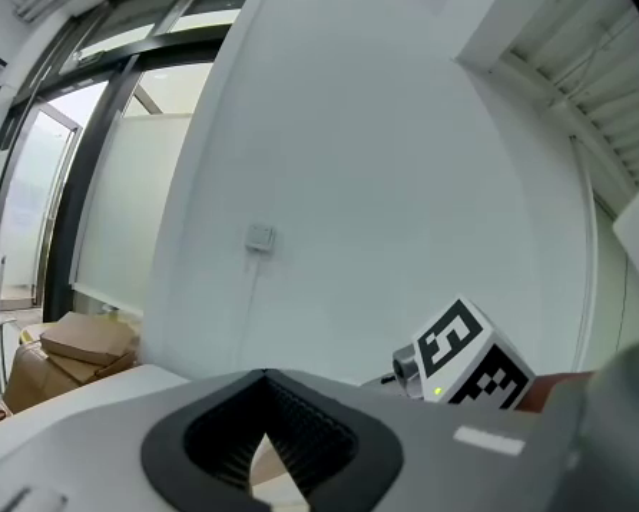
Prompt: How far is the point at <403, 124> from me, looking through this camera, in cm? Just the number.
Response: 80.0

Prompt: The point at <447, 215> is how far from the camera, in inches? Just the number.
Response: 30.9

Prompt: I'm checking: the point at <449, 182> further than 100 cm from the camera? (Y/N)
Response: N

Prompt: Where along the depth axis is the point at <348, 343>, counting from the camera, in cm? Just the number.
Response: 68.8

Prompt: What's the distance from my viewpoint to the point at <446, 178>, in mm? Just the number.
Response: 801

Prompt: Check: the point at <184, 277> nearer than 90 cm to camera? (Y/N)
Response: Y

